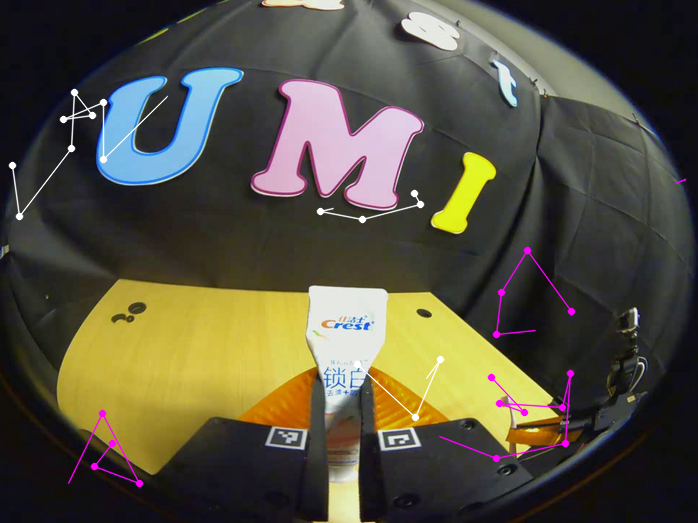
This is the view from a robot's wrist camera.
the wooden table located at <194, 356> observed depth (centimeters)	34.2
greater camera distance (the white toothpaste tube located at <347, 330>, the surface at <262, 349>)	surface at <262, 349>
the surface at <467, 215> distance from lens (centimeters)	66.9
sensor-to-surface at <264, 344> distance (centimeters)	44.2
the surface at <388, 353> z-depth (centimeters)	50.1
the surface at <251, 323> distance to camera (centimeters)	49.2
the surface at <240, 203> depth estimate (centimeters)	43.9
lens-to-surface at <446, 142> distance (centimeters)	50.4
